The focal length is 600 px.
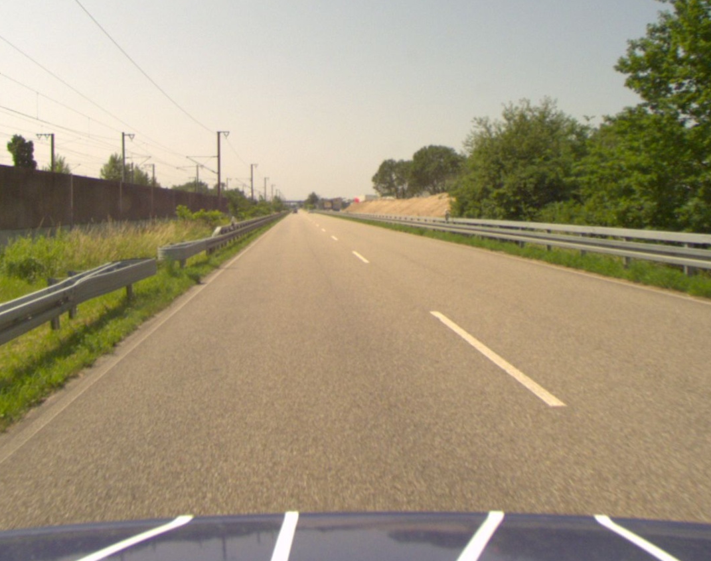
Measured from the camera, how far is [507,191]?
2678 cm

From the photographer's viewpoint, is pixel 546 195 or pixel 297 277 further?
pixel 546 195

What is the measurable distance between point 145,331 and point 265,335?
182cm

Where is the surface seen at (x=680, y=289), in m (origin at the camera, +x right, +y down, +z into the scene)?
(5.05, 0.08, 10.28)

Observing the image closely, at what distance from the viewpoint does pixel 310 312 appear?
9.51 m

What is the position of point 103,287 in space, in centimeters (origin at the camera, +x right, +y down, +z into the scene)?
(-371, 10, 849)

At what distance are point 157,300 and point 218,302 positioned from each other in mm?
1087

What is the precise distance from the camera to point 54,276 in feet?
48.2

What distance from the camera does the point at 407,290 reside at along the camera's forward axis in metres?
11.1

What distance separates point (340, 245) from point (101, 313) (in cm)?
1333

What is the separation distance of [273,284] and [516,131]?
19413mm

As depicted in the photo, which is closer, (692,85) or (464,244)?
(692,85)

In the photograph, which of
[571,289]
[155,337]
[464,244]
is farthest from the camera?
[464,244]

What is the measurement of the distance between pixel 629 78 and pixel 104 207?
78.2 ft

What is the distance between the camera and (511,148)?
27.9 m

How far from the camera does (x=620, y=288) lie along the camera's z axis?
10890 mm

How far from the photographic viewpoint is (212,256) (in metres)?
20.8

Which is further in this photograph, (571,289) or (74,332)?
(571,289)

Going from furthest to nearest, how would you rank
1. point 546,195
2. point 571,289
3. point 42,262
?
point 546,195
point 42,262
point 571,289

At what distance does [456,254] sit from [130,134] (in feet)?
223

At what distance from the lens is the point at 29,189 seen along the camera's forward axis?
20.7m

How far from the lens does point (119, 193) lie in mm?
31687

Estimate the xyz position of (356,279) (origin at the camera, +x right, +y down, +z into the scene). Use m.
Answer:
(-0.07, -0.06, 12.76)
